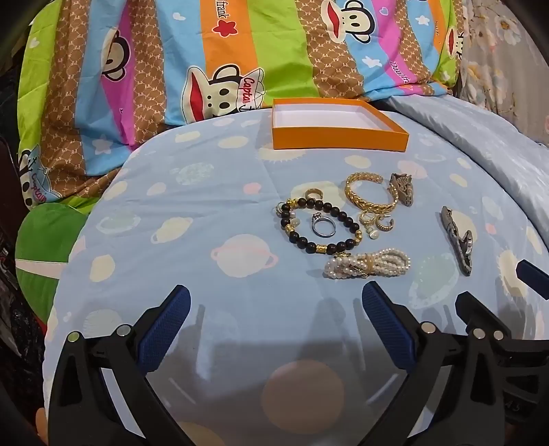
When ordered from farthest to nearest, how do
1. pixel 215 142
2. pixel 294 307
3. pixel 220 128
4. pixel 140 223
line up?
1. pixel 220 128
2. pixel 215 142
3. pixel 140 223
4. pixel 294 307

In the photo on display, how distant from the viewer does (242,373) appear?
3.95 inches

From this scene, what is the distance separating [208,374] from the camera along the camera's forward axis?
0.324ft

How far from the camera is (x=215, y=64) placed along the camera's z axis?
0.39 meters

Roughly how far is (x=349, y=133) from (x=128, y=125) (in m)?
0.54

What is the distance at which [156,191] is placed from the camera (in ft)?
0.77

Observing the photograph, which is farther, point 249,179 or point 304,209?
point 249,179

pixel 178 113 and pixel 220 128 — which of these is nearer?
pixel 220 128

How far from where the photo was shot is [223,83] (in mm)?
422

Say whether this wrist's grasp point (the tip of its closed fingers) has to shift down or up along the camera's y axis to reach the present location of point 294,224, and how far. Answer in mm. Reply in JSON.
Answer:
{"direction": "up", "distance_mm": 33}

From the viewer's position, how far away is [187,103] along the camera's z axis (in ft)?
1.38

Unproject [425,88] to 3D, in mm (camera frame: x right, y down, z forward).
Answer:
(538, -476, 486)

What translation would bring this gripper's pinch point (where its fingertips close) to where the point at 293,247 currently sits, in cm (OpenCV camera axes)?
(1.6, -1.6, 3.3)

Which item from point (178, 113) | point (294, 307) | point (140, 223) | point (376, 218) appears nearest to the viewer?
point (294, 307)

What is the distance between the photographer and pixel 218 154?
0.28 m

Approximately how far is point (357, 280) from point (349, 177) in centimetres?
11.6

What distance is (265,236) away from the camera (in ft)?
0.57

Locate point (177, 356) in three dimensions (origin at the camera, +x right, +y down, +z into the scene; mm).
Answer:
(-62, 87, 106)

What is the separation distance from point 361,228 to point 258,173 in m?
0.13

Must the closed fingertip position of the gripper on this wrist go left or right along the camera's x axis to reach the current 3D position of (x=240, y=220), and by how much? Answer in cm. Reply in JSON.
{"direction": "left", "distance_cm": 3.0}

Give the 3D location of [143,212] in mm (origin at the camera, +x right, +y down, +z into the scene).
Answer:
(-149, -12, 209)

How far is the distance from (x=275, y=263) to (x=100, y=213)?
0.814ft

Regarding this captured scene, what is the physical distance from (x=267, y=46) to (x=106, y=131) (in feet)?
1.57

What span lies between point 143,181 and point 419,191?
361 millimetres

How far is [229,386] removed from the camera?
0.308 feet

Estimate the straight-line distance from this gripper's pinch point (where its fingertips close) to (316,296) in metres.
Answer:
0.03

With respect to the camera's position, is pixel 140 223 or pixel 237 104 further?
pixel 237 104
